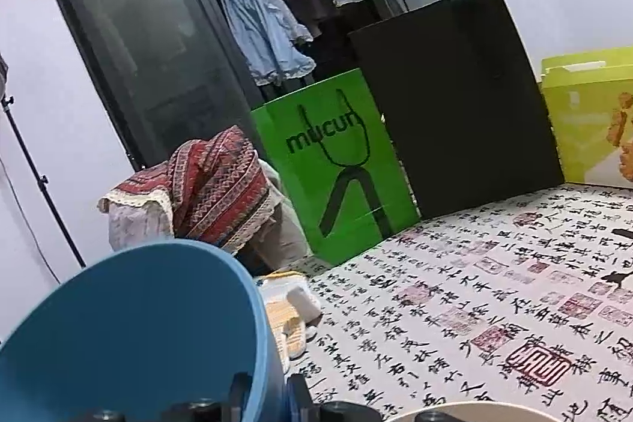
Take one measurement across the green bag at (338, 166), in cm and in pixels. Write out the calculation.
True span: about 18.9 cm
Edges: (286, 191), (391, 143)
Span in the image = sqrt((391 - 286)^2 + (191 - 143)^2) = 115 px
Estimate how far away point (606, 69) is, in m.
0.424
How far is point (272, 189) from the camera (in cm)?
133.9
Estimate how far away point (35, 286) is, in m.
1.802
